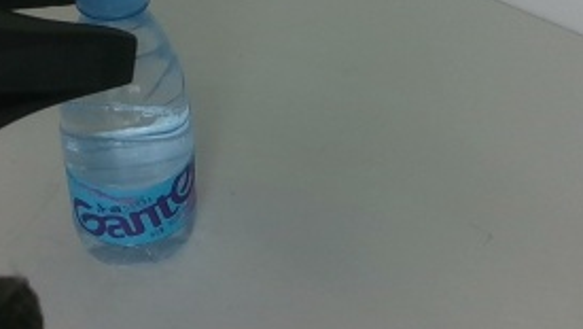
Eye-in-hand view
- How far from the surface at (484, 272) is the surface at (444, 30)? No need to be exact.
- 9 inches.
- The surface at (420, 175) or the surface at (119, 321): which one is farther away from the camera?
- The surface at (420, 175).
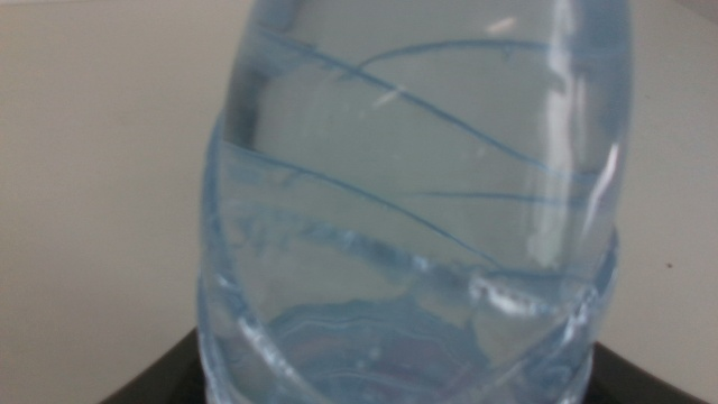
- How far from the surface at (181, 258) is the bottle near (415, 202)? No need to be exact.
- 5 inches.
- The bottle near (415, 202) or the surface at (321, 39): which one is farther away from the camera?
- The surface at (321, 39).
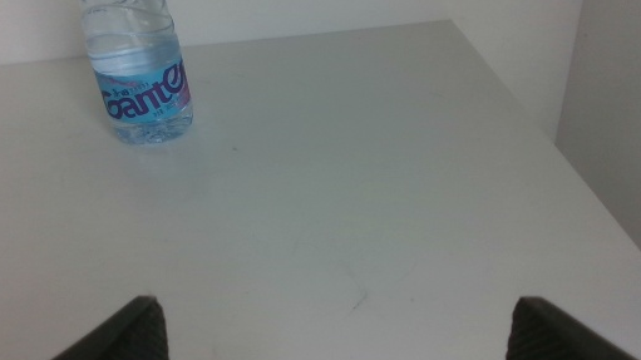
- How far from the surface at (555, 312) is the surface at (30, 190)? No need to be exact.
- 16 inches.
- The surface at (30, 190) or the surface at (329, 44): which one is farther away from the camera?
- The surface at (329, 44).
